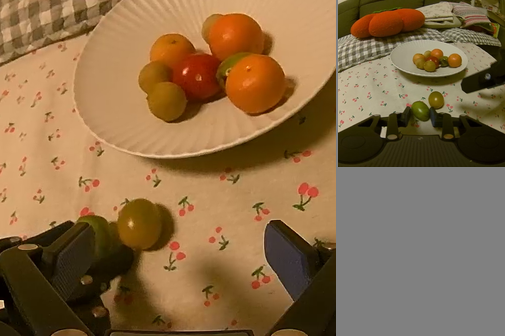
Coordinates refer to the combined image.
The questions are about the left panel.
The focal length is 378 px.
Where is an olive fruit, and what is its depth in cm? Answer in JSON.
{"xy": [140, 223], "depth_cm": 22.4}
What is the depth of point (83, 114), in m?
0.265
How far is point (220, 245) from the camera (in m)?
0.214
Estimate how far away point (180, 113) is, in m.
0.249
